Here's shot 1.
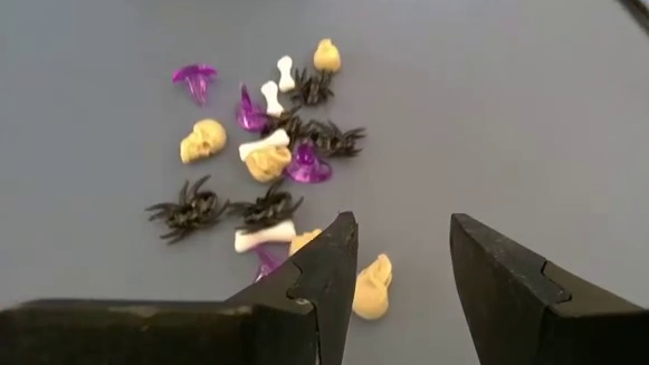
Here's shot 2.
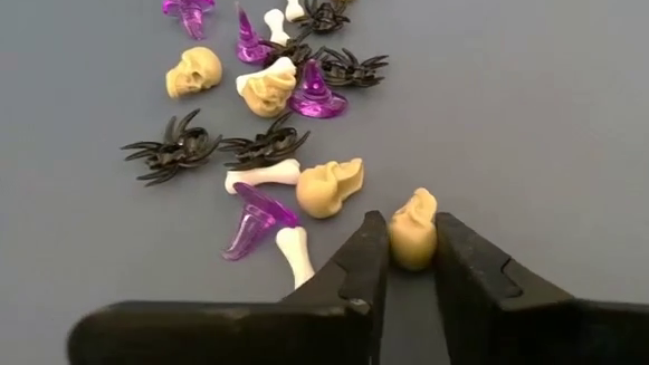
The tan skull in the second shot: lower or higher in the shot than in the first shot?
Higher
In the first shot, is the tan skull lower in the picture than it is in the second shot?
Yes
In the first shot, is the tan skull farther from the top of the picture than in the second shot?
Yes
